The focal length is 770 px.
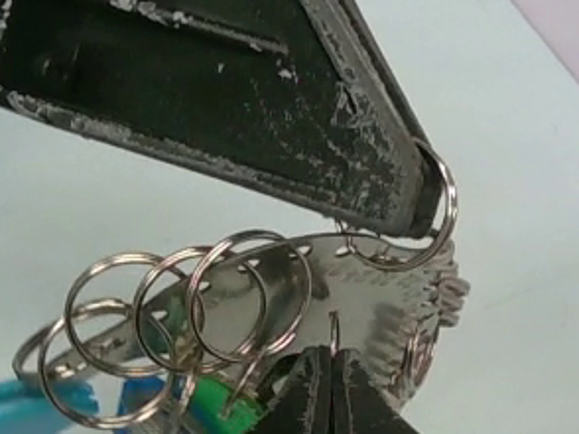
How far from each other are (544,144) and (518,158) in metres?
0.042

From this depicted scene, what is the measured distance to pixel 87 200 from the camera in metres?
0.507

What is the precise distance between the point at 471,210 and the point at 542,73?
0.236 m

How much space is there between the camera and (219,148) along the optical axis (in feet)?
0.461

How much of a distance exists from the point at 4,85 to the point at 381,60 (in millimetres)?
70

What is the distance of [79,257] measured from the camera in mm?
477

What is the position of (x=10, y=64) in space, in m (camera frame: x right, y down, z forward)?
(-0.051, -0.028, 0.148)

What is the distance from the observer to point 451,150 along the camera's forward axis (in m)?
0.649

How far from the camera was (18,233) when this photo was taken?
0.476 meters

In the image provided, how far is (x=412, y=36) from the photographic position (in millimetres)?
739

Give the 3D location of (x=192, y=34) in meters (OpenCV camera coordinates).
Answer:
(-0.017, -0.032, 0.142)

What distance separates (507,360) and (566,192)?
20.5cm

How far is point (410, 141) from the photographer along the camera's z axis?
12.7cm

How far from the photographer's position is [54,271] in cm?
46.6

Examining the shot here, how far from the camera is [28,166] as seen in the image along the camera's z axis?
510 millimetres

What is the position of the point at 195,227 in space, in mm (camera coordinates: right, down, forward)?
(-61, 8, 517)

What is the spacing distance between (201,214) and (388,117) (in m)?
0.408
